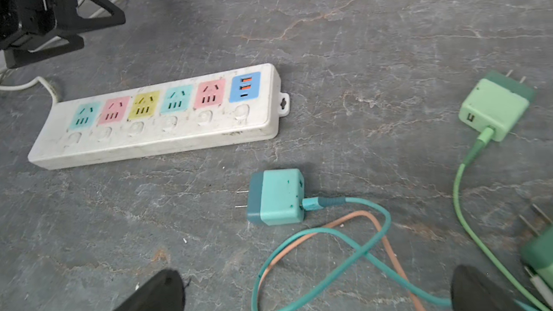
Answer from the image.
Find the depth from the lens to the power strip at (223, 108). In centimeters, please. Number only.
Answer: 30.4
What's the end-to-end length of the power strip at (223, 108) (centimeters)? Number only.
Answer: 31.3
